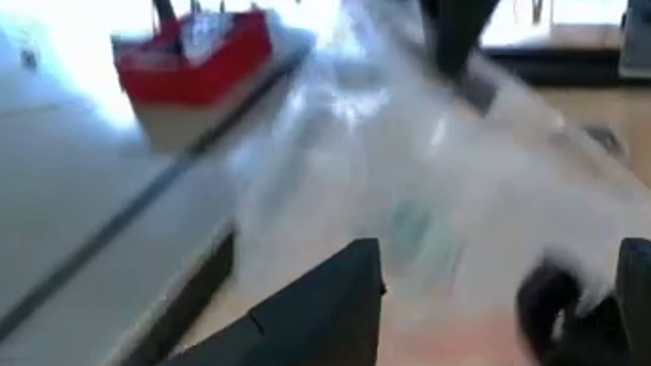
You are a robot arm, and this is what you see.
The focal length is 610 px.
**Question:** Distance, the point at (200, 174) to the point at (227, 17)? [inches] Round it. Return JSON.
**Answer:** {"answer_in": 43}

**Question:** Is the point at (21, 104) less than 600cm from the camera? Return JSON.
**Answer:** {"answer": true}

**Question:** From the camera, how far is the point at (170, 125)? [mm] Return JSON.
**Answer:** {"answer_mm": 2539}

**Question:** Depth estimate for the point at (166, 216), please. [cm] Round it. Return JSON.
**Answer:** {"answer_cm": 198}

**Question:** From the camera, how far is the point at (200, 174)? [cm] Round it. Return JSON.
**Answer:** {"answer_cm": 216}

